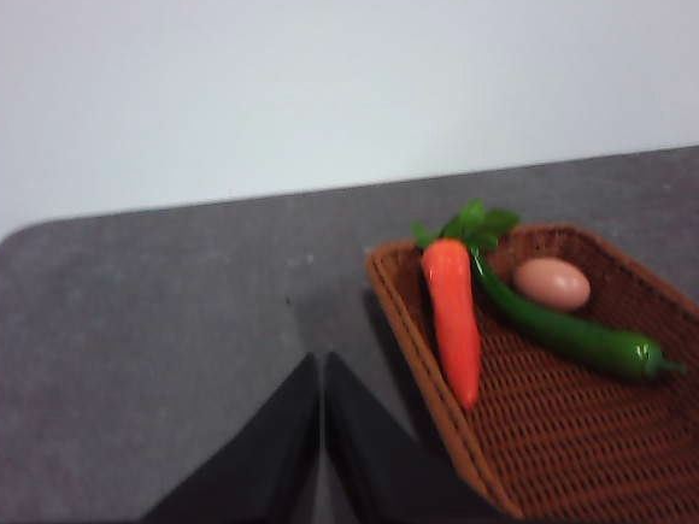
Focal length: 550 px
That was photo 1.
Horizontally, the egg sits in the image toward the right.
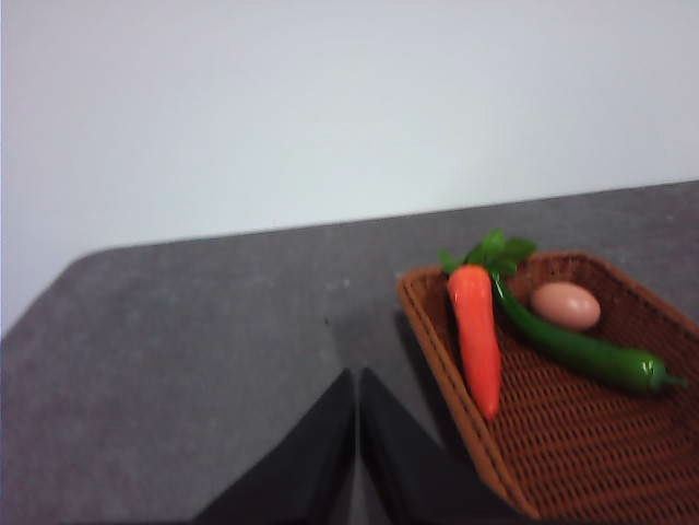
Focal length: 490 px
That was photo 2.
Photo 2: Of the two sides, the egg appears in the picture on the right.
